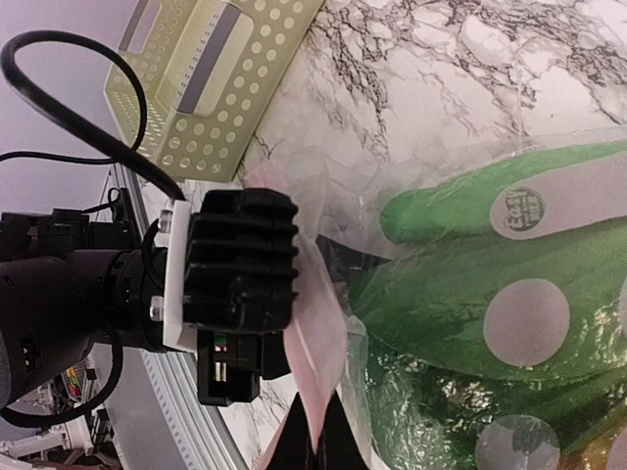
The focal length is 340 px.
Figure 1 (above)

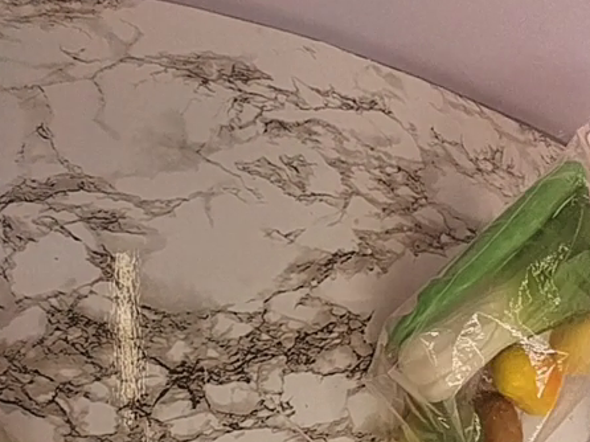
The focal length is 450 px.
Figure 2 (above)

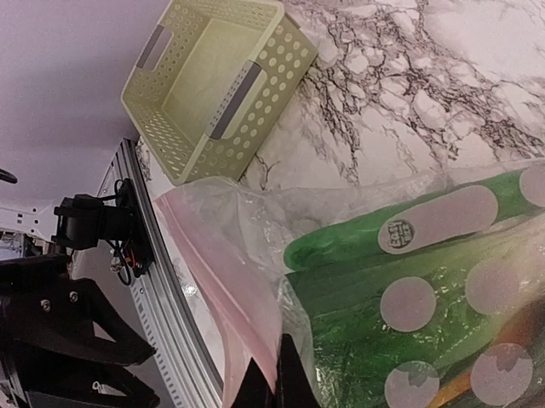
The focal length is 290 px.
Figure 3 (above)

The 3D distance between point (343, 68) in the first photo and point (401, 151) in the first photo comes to 3.2 inches.
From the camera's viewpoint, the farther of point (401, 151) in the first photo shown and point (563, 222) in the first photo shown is point (401, 151) in the first photo shown.
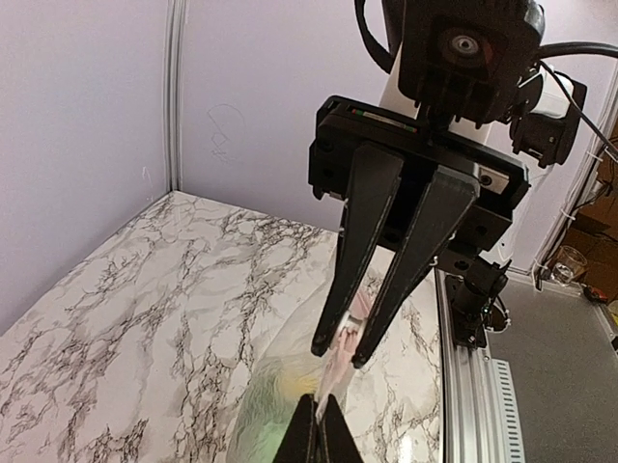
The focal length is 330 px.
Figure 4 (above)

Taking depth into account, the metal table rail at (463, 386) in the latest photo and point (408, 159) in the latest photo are 18.5 inches apart.
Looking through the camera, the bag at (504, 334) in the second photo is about 10.7 inches away.
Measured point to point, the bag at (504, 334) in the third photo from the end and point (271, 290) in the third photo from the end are 6.6 inches apart.
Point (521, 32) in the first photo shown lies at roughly 5.3 inches from the camera.
